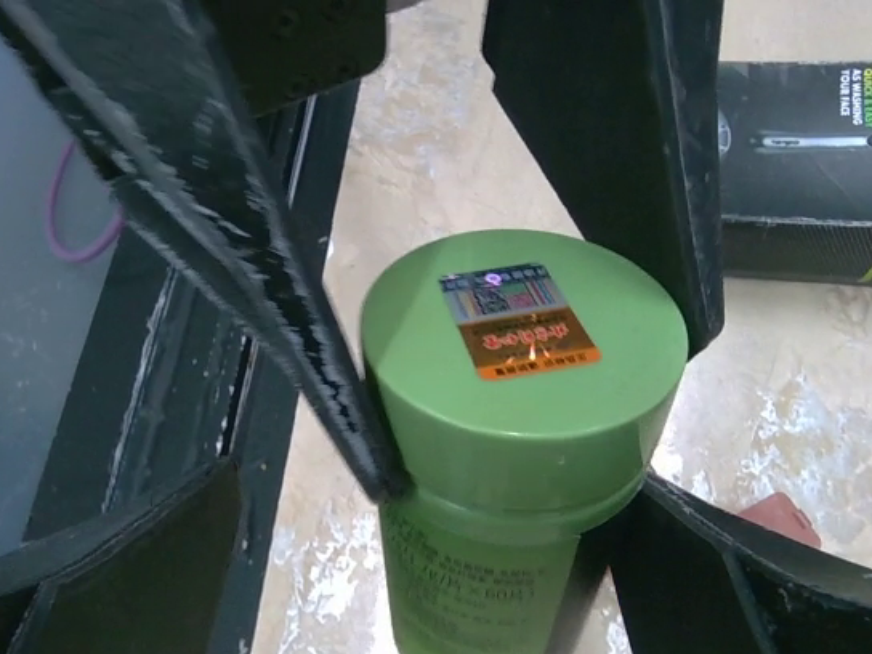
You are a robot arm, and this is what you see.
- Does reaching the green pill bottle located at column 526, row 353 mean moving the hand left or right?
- Right.
